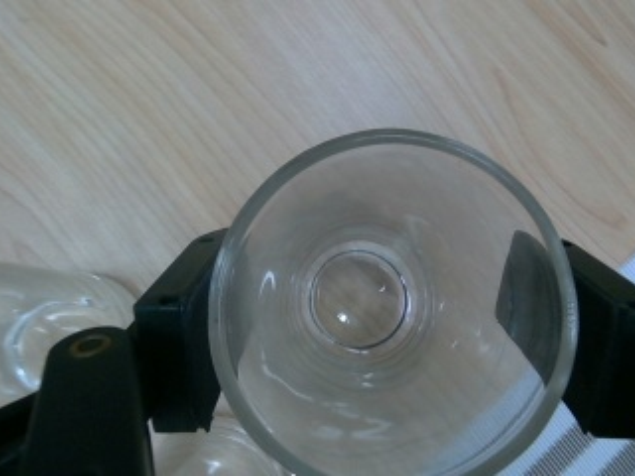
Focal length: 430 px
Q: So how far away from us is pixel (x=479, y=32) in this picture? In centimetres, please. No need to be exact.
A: 21cm.
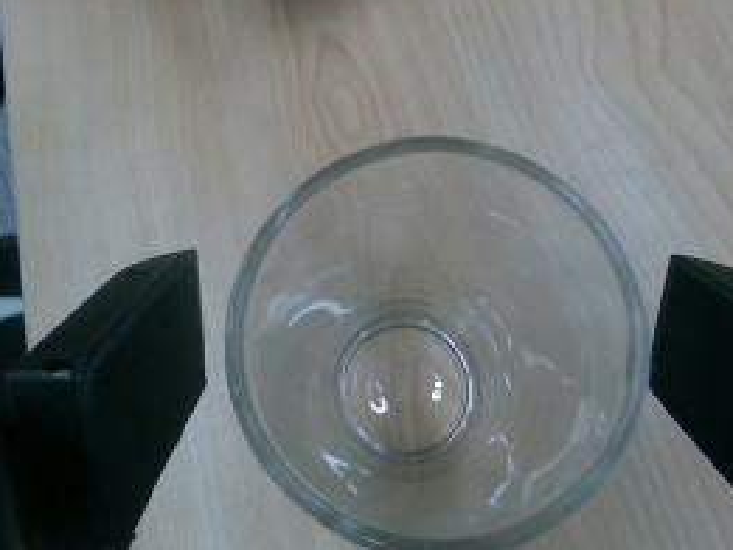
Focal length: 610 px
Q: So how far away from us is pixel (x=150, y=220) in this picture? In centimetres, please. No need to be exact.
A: 21cm.
